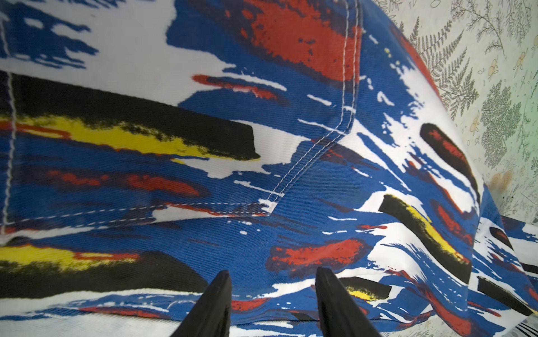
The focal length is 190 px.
1. What translation, sideways and vertical only, points the jaws at the fabric @ (241, 137)?
left 1.7 cm and up 5.4 cm
